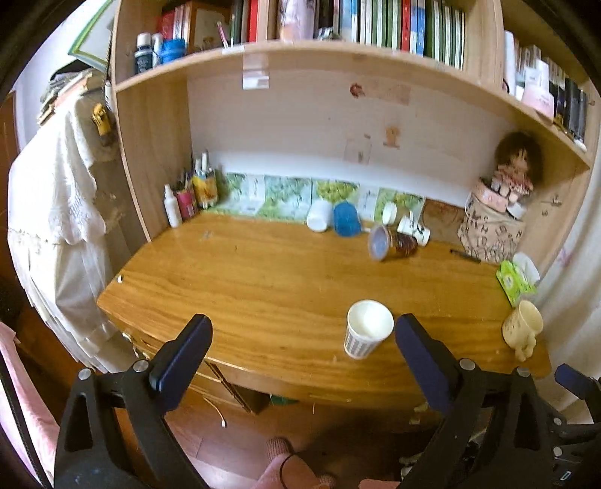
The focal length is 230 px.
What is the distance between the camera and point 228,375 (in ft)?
1.286

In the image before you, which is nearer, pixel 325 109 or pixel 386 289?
pixel 386 289

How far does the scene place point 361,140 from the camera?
585 mm

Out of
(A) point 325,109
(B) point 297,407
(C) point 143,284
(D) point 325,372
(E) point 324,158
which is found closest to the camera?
(D) point 325,372

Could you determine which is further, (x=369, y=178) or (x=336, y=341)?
(x=369, y=178)

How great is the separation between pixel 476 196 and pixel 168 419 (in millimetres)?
1504

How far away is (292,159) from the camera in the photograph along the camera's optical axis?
26.08 inches

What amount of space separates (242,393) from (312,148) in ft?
2.538

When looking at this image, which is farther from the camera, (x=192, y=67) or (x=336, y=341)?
(x=192, y=67)

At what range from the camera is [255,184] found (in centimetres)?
73.4

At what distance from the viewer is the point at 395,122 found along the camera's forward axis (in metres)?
0.529

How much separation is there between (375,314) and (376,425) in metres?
0.834

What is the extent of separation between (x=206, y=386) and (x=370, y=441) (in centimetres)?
73.7

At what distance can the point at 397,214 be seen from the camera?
63.9 centimetres

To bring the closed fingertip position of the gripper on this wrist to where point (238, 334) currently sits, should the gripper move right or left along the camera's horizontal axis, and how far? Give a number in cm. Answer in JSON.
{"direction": "left", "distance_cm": 11.1}

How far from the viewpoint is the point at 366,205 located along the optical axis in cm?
70.3

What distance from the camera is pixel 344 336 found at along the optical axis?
0.388 m

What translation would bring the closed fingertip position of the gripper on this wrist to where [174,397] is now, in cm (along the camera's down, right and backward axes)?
(2.1, -4.9, 6.5)

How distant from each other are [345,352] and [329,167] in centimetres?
51.3

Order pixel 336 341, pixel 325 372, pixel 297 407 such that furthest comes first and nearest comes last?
1. pixel 297 407
2. pixel 336 341
3. pixel 325 372

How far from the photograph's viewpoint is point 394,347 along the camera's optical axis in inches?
14.44

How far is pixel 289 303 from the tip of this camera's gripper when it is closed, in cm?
32.1

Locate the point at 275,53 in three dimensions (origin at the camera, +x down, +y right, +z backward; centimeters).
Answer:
(-54.1, -7.2, -45.7)

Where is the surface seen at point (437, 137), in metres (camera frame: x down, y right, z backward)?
(-0.324, 0.389, -0.518)

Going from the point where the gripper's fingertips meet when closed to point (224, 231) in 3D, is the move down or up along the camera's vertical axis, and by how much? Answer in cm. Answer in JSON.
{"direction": "up", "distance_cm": 9.0}

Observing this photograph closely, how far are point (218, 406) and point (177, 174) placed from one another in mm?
972

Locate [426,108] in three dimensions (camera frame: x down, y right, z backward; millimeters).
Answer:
(-392, 343, -476)
